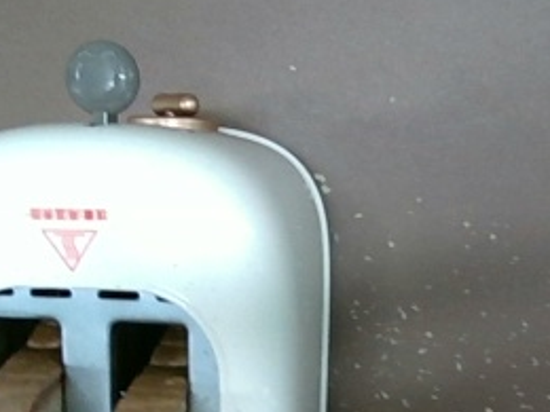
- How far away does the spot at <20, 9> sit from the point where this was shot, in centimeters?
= 42.3
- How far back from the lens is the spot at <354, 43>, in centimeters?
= 40.5
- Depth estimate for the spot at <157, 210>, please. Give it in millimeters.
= 256
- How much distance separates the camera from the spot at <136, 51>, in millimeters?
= 418
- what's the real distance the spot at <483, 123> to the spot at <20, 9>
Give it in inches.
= 9.1
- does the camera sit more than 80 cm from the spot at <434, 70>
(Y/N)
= N.
